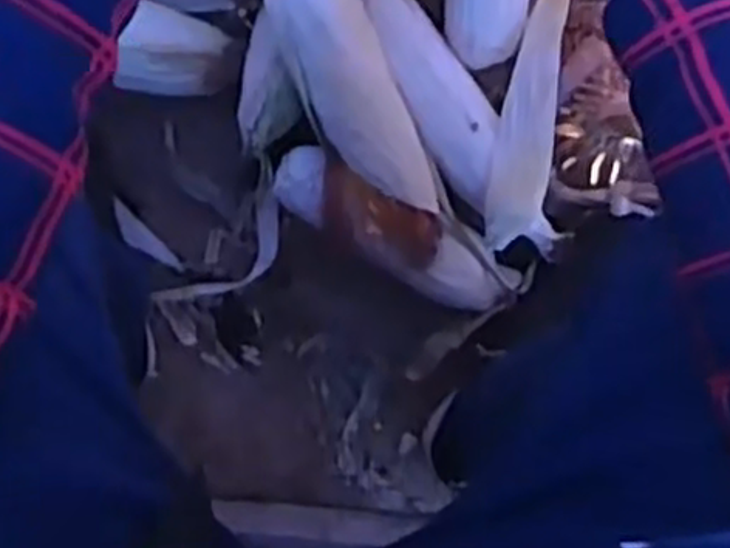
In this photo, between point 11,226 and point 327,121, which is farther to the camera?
point 327,121

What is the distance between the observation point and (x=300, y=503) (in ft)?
2.658

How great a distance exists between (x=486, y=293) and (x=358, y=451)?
16.3 centimetres

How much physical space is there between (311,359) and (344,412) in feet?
0.155

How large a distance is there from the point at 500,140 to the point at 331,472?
0.285m

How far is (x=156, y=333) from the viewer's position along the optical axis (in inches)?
30.77

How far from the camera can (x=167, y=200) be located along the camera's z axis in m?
0.764

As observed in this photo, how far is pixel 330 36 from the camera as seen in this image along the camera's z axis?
0.642 meters

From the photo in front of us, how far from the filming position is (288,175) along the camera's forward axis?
733mm

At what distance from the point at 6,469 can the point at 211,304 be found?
1.317 feet

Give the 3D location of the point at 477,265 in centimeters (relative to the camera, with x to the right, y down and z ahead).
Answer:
(7.8, -0.6, 74.3)

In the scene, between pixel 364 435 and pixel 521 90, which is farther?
pixel 364 435

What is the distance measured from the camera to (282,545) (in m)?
0.806

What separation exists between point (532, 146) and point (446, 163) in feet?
0.194

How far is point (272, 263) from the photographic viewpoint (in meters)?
0.755

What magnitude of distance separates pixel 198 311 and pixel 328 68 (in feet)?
0.738

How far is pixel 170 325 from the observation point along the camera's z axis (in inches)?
30.80

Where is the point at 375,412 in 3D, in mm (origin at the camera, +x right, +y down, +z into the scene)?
(8, 105, 814)

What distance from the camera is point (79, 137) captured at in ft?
1.036

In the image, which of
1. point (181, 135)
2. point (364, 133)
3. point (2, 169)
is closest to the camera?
point (2, 169)

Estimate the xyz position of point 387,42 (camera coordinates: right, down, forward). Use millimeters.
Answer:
(14, -149, 686)

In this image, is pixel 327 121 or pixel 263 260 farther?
pixel 263 260

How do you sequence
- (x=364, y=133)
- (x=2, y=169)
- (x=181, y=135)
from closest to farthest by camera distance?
(x=2, y=169) < (x=364, y=133) < (x=181, y=135)
